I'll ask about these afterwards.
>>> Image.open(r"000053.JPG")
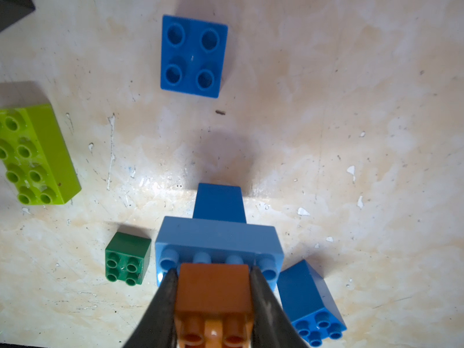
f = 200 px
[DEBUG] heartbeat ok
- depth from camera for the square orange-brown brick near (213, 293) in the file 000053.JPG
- The square orange-brown brick near (213, 293) in the file 000053.JPG has a depth from the camera of 3.1 in.
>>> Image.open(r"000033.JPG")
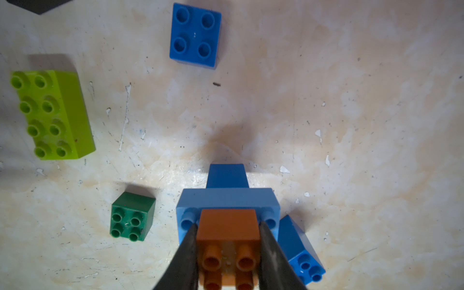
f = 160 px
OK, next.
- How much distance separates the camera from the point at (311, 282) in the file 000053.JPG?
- The point at (311, 282) in the file 000053.JPG appears at a camera distance of 6.5 in.
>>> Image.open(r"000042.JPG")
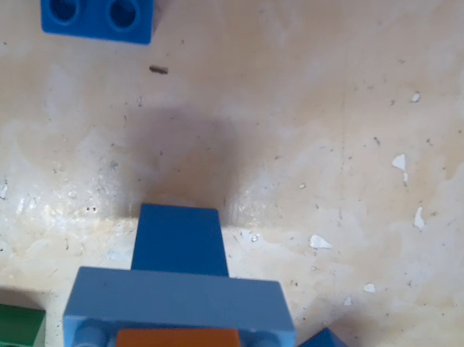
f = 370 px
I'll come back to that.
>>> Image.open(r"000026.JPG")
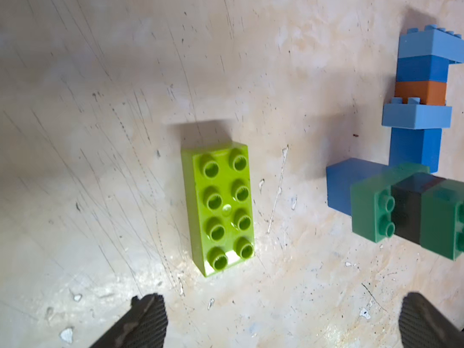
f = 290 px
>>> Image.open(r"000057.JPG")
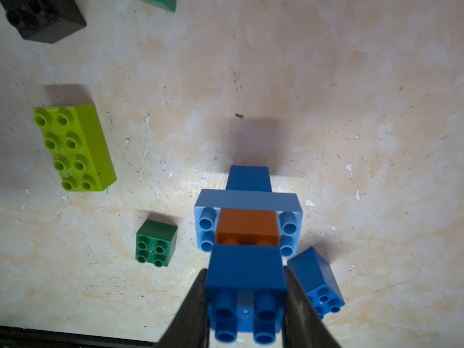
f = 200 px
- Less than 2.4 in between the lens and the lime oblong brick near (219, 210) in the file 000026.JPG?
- No
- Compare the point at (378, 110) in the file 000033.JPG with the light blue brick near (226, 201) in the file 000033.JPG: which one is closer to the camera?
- Out of the point at (378, 110) in the file 000033.JPG and the light blue brick near (226, 201) in the file 000033.JPG, closest to the camera is the light blue brick near (226, 201) in the file 000033.JPG.
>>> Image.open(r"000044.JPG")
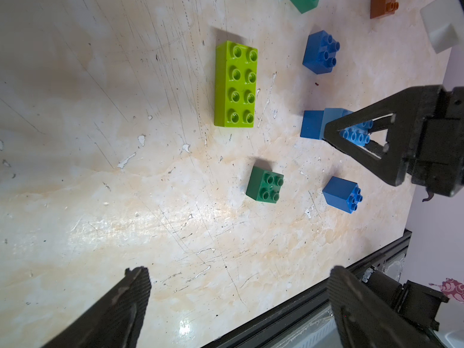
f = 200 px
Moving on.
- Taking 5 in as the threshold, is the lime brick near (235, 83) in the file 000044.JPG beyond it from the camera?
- Yes
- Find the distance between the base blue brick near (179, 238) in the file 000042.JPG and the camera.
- Seen from the camera, the base blue brick near (179, 238) in the file 000042.JPG lies at a depth of 5.3 in.
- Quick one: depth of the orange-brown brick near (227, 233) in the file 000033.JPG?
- In camera coordinates, the orange-brown brick near (227, 233) in the file 000033.JPG has a depth of 3.1 in.
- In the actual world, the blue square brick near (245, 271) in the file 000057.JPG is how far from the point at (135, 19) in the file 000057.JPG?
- From the blue square brick near (245, 271) in the file 000057.JPG to the point at (135, 19) in the file 000057.JPG it is 6.3 in.
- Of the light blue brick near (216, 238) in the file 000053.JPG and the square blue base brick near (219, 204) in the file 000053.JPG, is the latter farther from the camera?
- Yes
